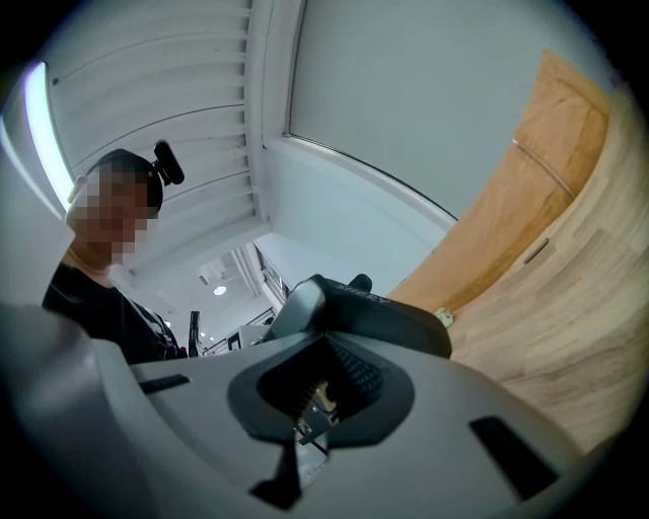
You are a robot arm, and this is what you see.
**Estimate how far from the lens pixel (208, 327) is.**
Around 136.2 in

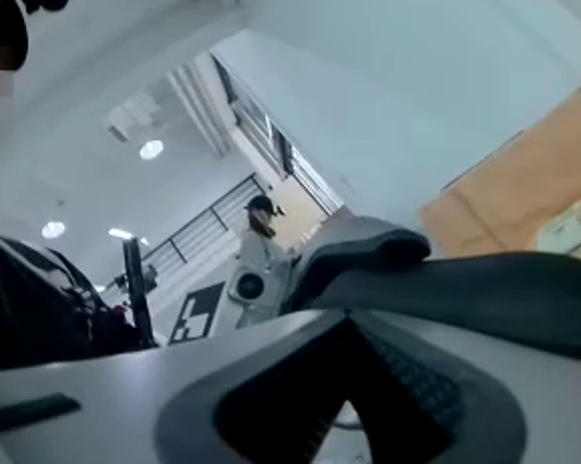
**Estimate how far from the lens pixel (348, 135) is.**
Around 64.9 in

